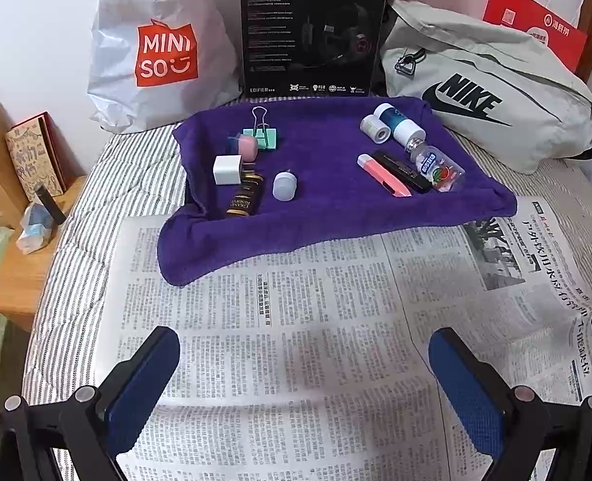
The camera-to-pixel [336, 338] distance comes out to 227 millimetres.
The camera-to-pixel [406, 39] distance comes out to 371 millimetres.
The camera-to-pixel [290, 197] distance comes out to 305 millimetres.
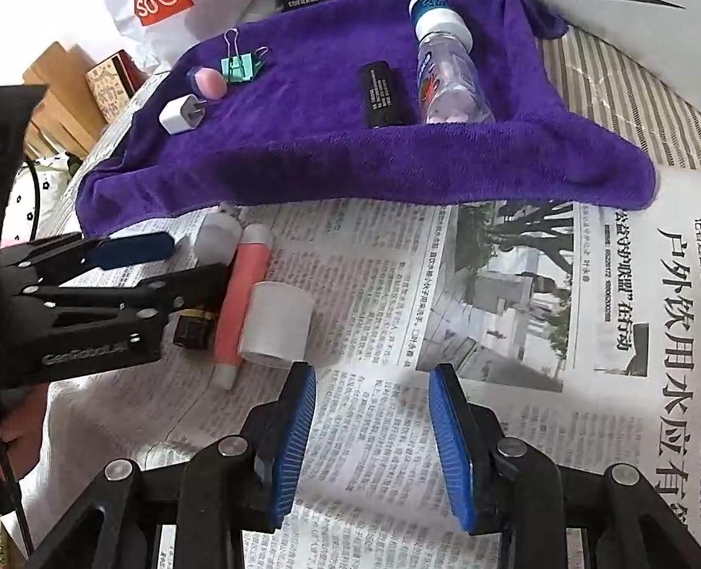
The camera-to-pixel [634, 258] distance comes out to 137 millimetres.
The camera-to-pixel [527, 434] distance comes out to 124 millimetres.
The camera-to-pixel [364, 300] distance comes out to 175 millimetres.
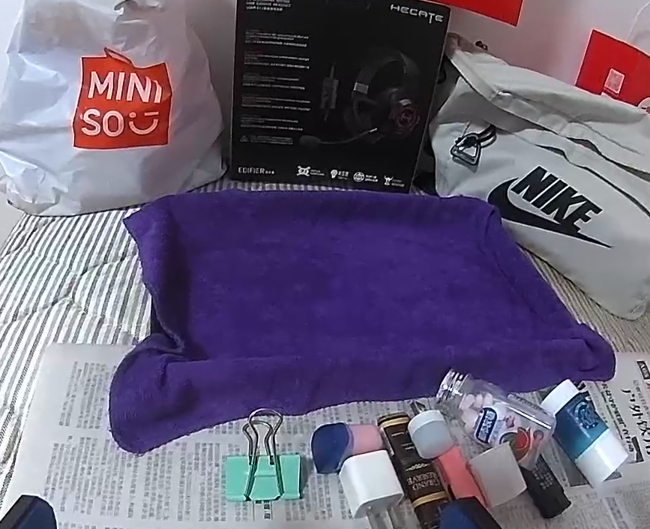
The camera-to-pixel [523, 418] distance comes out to 253 millimetres.
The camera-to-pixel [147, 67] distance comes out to 338 millimetres.
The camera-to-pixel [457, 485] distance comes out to 243 millimetres.
